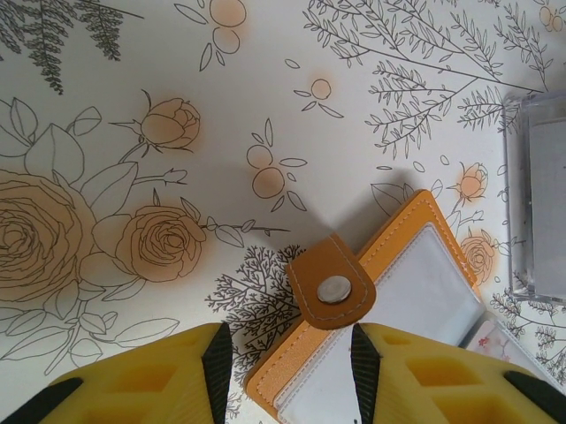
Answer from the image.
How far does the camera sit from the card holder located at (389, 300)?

136 mm

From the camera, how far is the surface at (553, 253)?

184 mm

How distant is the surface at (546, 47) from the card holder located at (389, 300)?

162 mm

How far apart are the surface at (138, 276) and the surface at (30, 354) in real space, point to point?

38 mm

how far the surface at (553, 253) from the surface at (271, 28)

184 mm

